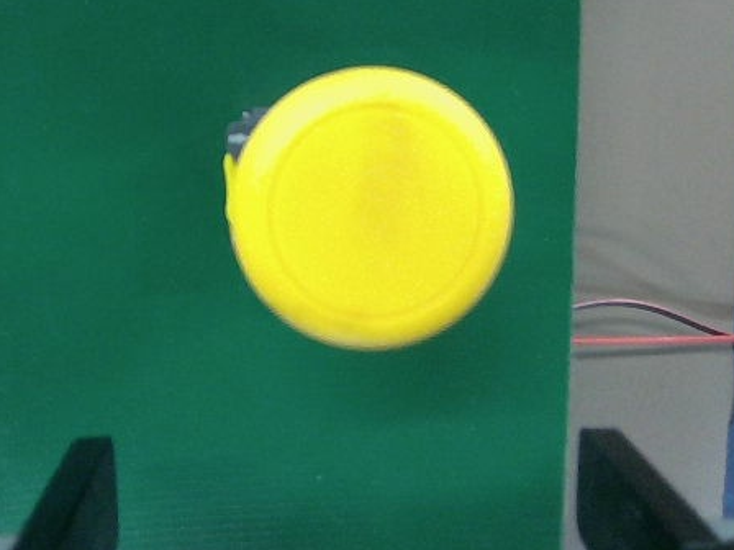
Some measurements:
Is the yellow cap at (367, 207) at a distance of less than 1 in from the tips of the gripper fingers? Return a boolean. false
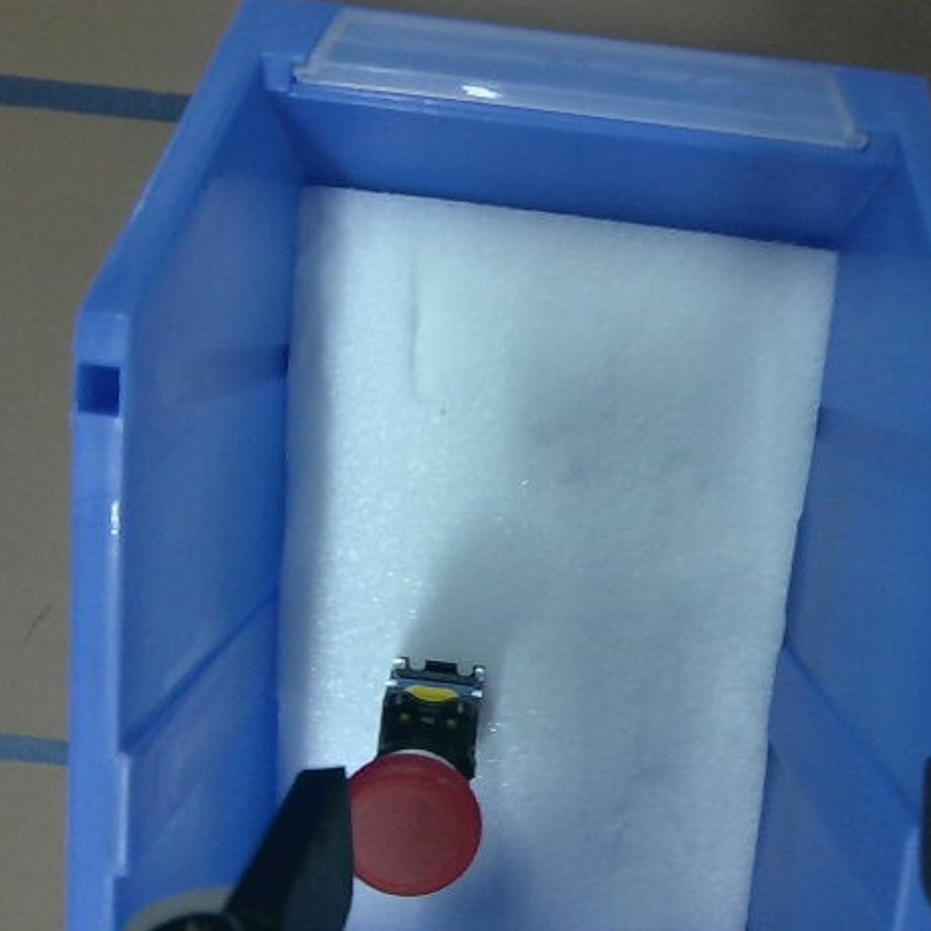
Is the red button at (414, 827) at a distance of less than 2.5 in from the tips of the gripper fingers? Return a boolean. false
